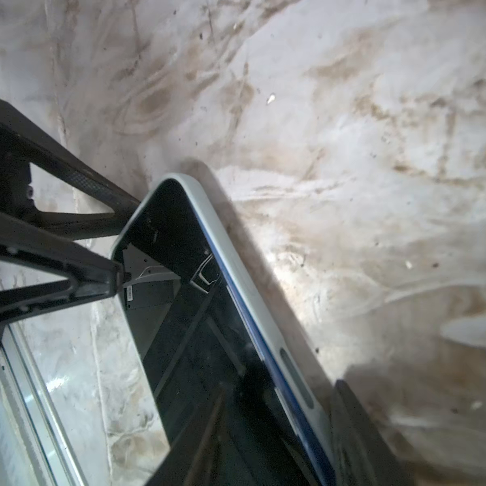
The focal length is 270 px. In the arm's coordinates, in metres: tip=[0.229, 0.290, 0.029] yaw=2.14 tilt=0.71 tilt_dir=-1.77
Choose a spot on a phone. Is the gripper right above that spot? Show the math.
Phone: at (207, 336)
Going straight down, the gripper lands at: (279, 394)
Gap right in the picture: about -0.036 m
Gap up in the picture: about 0.012 m
Picture right, in the arm's axes = (cos(yaw), sin(yaw)) = (cos(2.14), sin(2.14)) = (-0.539, 0.842)
Picture up, in the arm's axes = (-sin(yaw), cos(yaw)) = (-0.842, -0.539)
Move = gap right * picture right + gap up * picture up = -0.036 * (-0.539, 0.842) + 0.012 * (-0.842, -0.539) = (0.009, -0.037) m
New position = tip + move = (0.229, 0.290) + (0.009, -0.037) = (0.238, 0.253) m
Distance to move = sqrt(0.009^2 + (-0.037)^2) = 0.038 m
Lined up (within 0.02 m)? 0.038 >= 0.02, so no
